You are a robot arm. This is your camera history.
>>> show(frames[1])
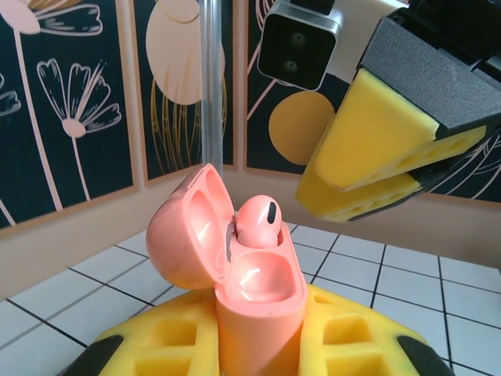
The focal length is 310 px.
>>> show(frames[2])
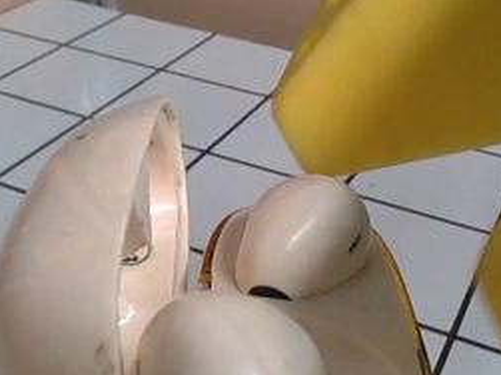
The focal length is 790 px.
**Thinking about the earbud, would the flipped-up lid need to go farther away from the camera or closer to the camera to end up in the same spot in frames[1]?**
farther

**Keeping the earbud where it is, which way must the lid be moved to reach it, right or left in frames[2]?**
right

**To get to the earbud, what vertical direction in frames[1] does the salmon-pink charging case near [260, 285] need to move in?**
up

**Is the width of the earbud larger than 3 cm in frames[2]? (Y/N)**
N

